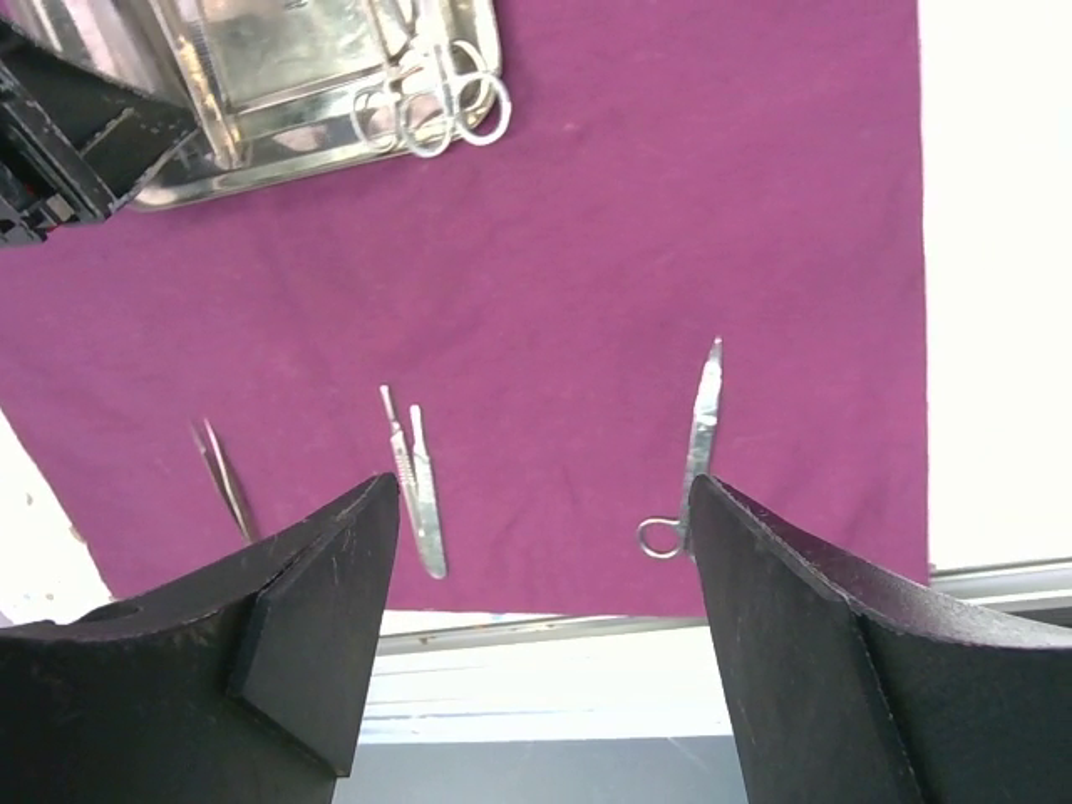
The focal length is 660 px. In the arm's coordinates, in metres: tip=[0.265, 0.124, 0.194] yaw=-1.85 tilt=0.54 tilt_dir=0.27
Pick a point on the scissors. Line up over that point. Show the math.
Scissors: pixel (706, 411)
Going straight down, the gripper lands at: (664, 295)
Offset right in the image ≈ 0.024 m
Offset up in the image ≈ -0.058 m
Image right, in the arm's axes = (cos(yaw), sin(yaw)) = (cos(-1.85), sin(-1.85)) = (-0.276, -0.961)
Image up, in the arm's axes = (-sin(yaw), cos(yaw)) = (0.961, -0.276)
Move = offset right × image right + offset up × image up = 0.024 × (-0.276, -0.961) + (-0.058) × (0.961, -0.276) = (-0.062, -0.007) m
Target = tip + move = (0.265, 0.124) + (-0.062, -0.007) = (0.203, 0.117) m
Length of the move = √((-0.062)² + (-0.007)²) = 0.062 m
Already lined up (within 0.02 m)? 0.062 ≥ 0.02, so no
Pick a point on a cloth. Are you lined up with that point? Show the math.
Cloth: pixel (700, 176)
Going straight down, the gripper lands at: (664, 295)
Offset right in the image ≈ 0.013 m
Offset up in the image ≈ 0.054 m
Image right, in the arm's axes = (cos(yaw), sin(yaw)) = (cos(-1.85), sin(-1.85)) = (-0.276, -0.961)
Image up, in the arm's axes = (-sin(yaw), cos(yaw)) = (0.961, -0.276)
Move = offset right × image right + offset up × image up = 0.013 × (-0.276, -0.961) + 0.054 × (0.961, -0.276) = (0.048, -0.027) m
Target = tip + move = (0.265, 0.124) + (0.048, -0.027) = (0.313, 0.097) m
Length of the move = √(0.048² + (-0.027)²) = 0.055 m
Lined up (within 0.02 m)? 0.055 ≥ 0.02, so no
